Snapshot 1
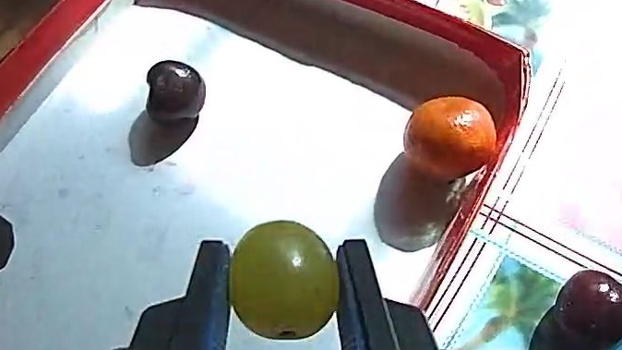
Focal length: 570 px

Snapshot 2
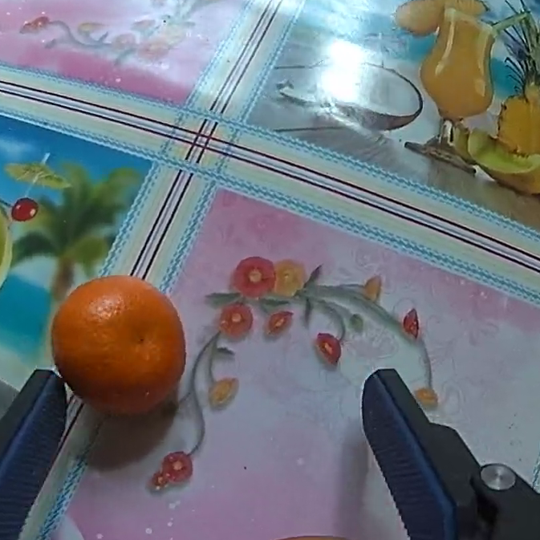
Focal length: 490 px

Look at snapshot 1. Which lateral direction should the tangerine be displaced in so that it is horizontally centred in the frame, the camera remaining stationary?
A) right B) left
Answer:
B
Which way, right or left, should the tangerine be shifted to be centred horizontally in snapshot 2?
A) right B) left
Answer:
A
